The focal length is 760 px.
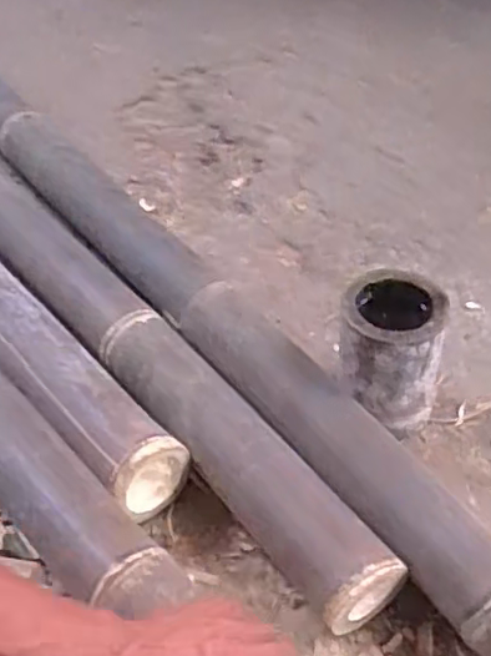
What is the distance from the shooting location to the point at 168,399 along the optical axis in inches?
29.08

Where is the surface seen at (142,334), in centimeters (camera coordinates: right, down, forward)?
(-10.6, 0.9, 80.1)

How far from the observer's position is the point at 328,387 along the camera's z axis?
747 millimetres

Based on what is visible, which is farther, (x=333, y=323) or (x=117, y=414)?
(x=333, y=323)

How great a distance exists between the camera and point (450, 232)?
97.6cm

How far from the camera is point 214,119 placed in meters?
1.219

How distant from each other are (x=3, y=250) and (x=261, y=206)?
1.103 feet

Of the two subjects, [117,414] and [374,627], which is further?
[117,414]

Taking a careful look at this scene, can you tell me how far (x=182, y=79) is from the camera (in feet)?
4.296

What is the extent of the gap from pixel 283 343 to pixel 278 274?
214 mm

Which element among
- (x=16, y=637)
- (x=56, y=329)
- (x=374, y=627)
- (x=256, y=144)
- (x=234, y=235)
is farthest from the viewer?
(x=256, y=144)

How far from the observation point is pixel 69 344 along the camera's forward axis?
31.68 inches

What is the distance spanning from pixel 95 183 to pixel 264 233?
22.0cm

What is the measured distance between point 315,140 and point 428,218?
8.71 inches

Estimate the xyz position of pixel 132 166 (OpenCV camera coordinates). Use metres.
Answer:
(-0.164, -0.231, 1.166)

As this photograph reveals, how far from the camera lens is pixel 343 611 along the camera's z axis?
57.3 cm

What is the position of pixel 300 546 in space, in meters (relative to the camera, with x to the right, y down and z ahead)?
(0.047, 0.187, 0.633)

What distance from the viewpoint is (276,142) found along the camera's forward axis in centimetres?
116.6

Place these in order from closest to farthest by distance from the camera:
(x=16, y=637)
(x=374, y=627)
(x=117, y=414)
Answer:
(x=16, y=637) → (x=374, y=627) → (x=117, y=414)

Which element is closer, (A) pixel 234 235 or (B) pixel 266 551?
(B) pixel 266 551

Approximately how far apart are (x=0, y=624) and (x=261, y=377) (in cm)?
40.3

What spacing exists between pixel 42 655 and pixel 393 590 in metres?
0.299

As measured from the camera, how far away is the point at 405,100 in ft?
4.081
